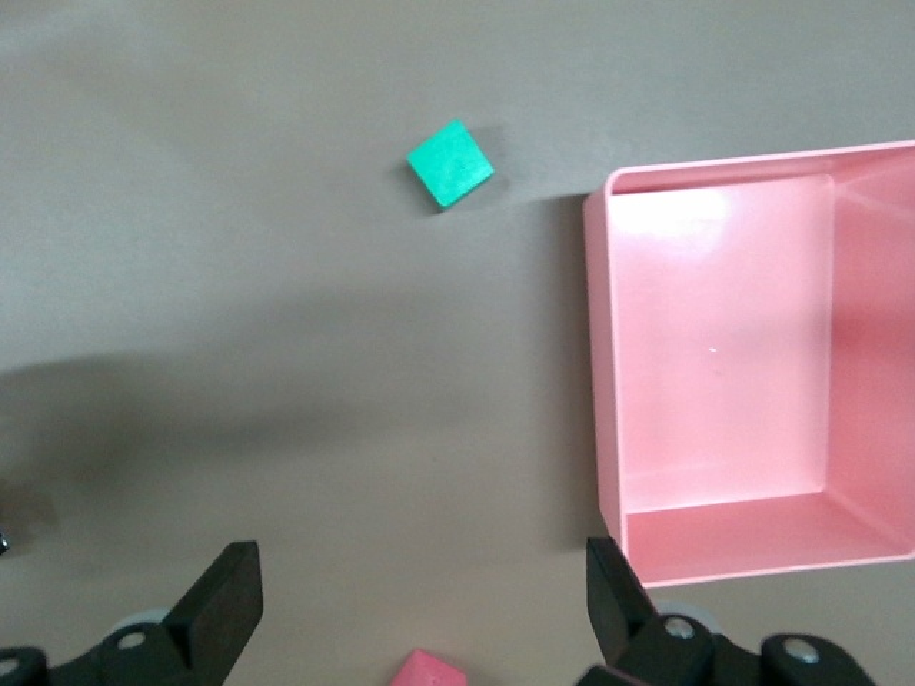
Input: How wide is the green cube near (449, 163), for grasping purposes?
A. 231 mm B. 107 mm C. 49 mm
Output: C.
Input: What's the camera's distance to the pink tray near (751, 279)?
A. 714 mm B. 490 mm
Output: B.
